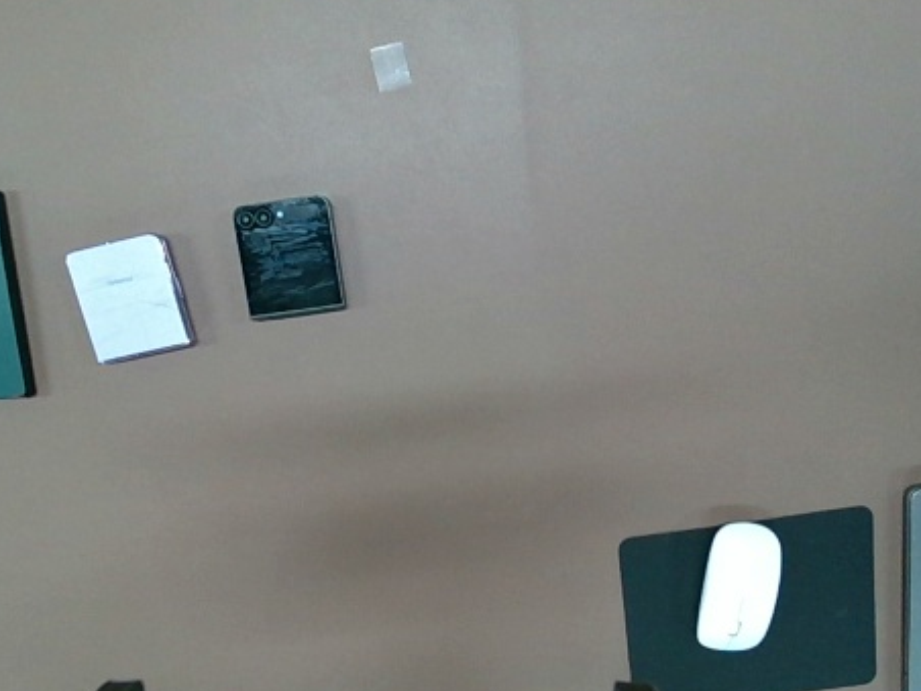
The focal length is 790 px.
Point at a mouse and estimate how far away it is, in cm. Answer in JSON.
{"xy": [742, 571], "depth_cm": 62.6}
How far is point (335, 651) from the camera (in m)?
0.667
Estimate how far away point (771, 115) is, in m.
0.564
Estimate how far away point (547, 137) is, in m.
0.570
